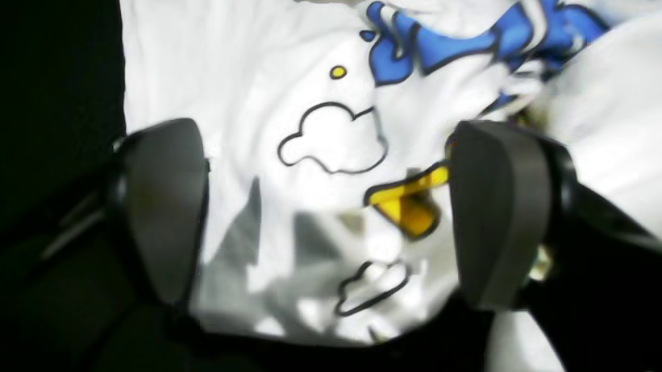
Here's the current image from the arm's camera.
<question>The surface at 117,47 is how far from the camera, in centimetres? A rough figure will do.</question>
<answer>32cm</answer>
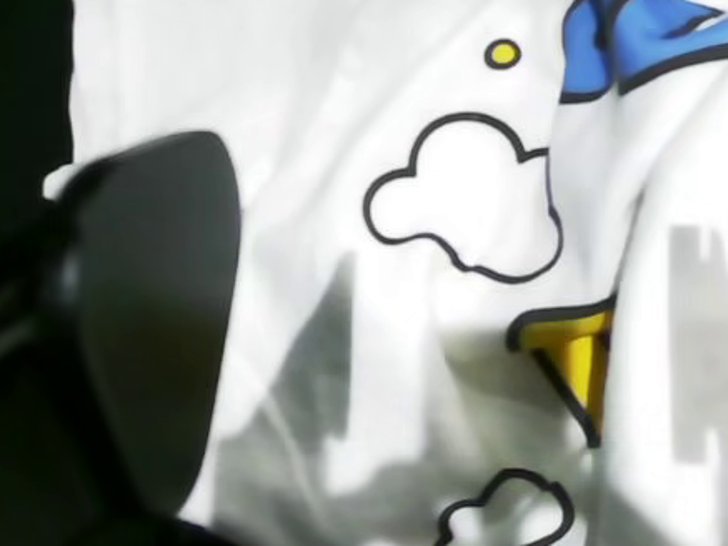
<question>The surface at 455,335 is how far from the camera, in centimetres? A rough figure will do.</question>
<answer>22cm</answer>
